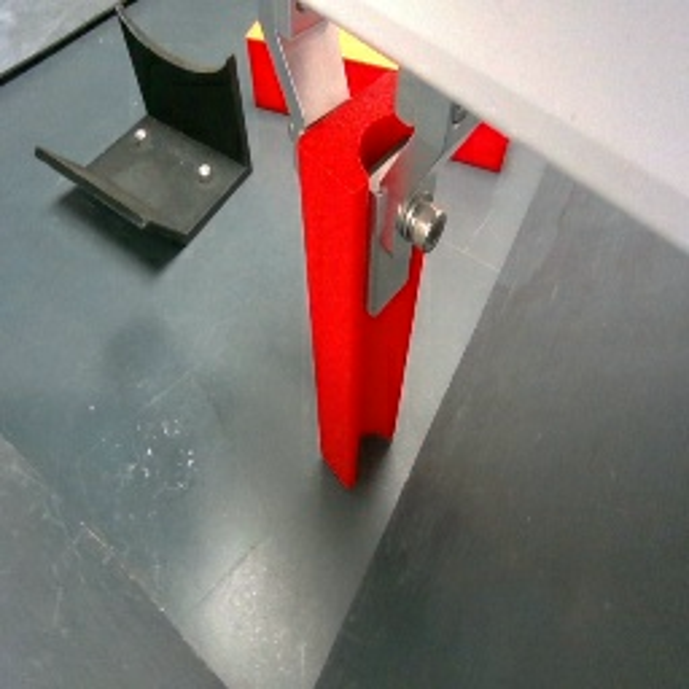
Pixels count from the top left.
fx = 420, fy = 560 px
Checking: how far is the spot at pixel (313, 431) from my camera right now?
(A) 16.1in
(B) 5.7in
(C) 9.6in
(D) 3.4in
(C) 9.6in
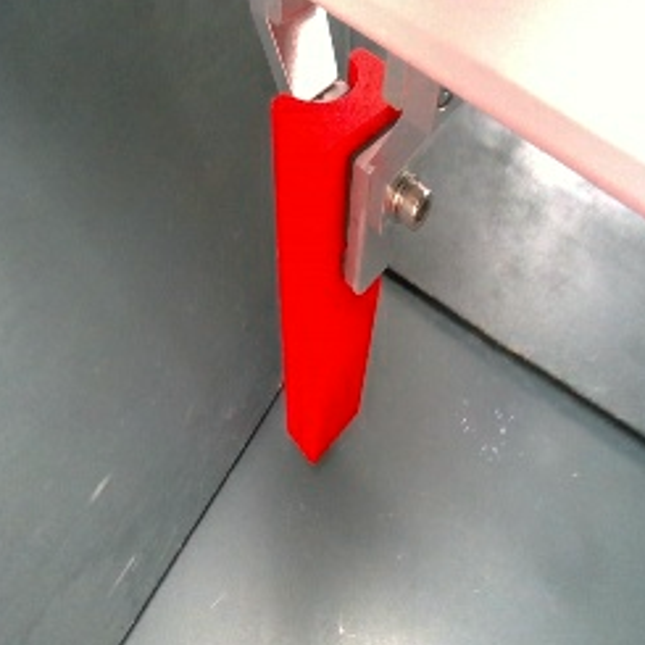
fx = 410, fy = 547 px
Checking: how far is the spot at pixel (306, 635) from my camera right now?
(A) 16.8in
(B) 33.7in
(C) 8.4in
(C) 8.4in
